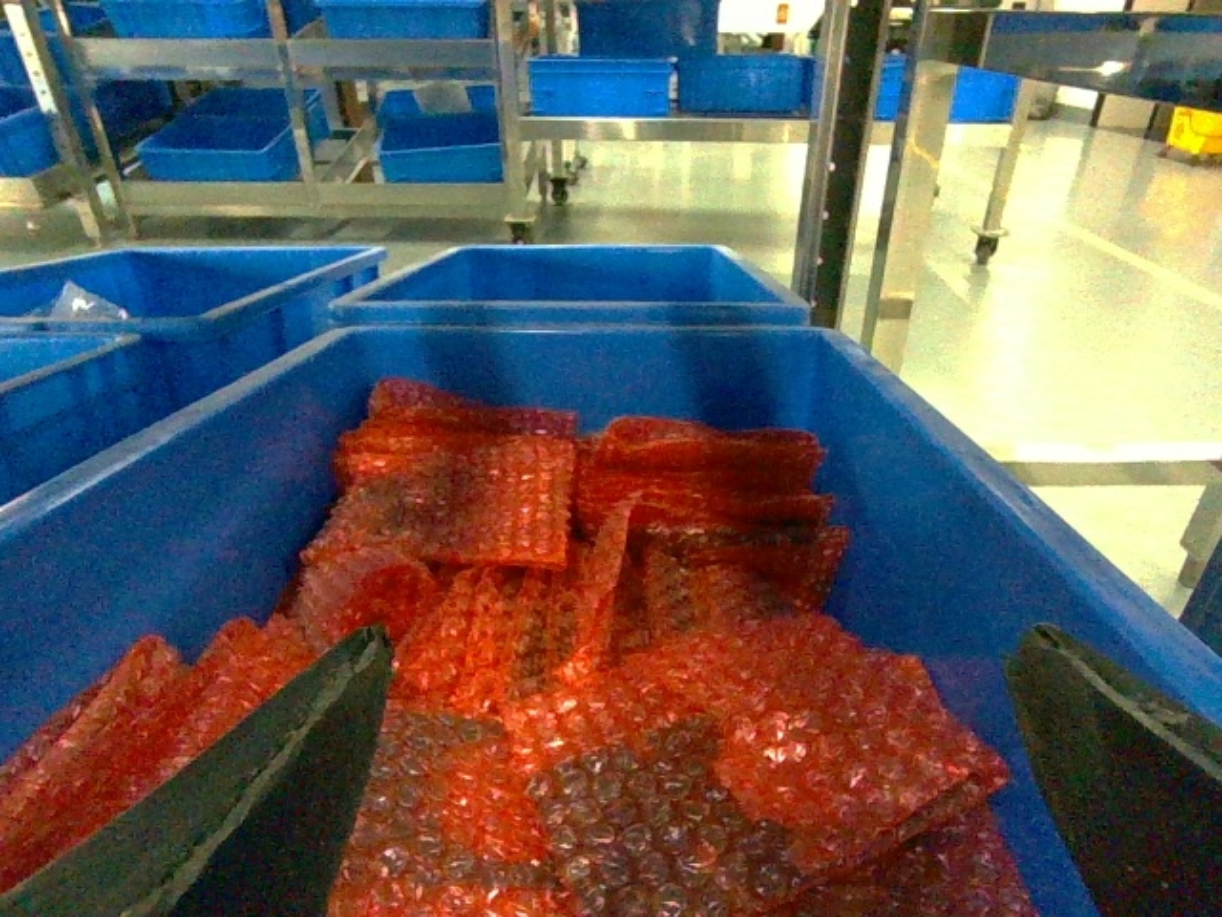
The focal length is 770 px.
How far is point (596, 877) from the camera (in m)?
0.212
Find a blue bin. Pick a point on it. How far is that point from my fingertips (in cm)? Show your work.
Where the fingertips would meet: pixel (691, 649), depth ≈ 10.1 cm
Blue bin: pixel (485, 285), depth ≈ 95.5 cm
Forward = object depth − fingertip depth = 95.5 − 10.1 = 85.4 cm
Right of the fingertips ≈ -18.0 cm
Down from the fingertips ≈ -26.0 cm
Total distance = √(forward² + right² + down²) = √(85.4² + (-18.0)² + (-26.0)²) = 91.1 cm
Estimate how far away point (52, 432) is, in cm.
43.9
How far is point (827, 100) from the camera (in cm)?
72.6
